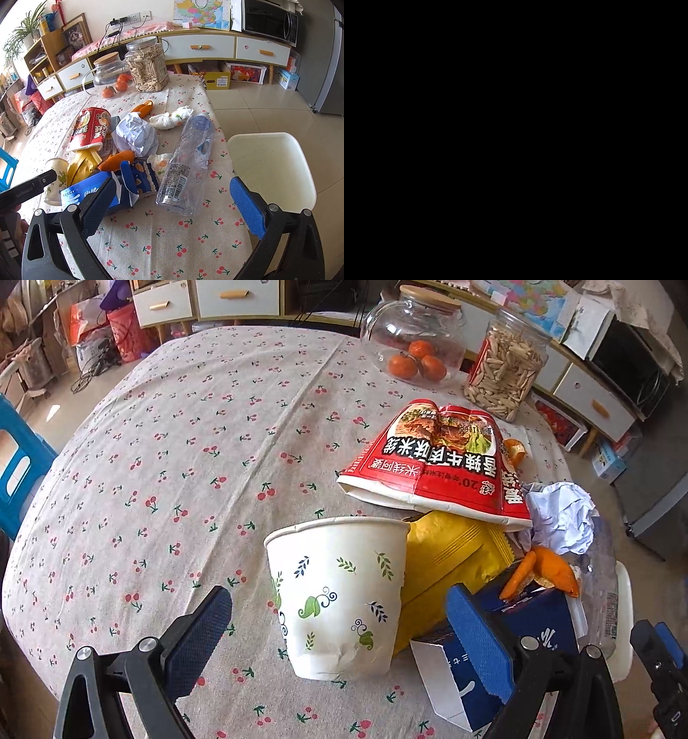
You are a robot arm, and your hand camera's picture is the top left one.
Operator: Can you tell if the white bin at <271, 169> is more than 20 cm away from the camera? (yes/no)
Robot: yes
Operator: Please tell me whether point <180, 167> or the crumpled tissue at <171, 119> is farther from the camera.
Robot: the crumpled tissue at <171, 119>
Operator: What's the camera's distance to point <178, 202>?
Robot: approx. 14.0 cm
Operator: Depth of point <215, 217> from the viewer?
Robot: approx. 16.9 cm
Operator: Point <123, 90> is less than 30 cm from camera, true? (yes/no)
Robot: no
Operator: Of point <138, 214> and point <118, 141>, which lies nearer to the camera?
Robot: point <138, 214>
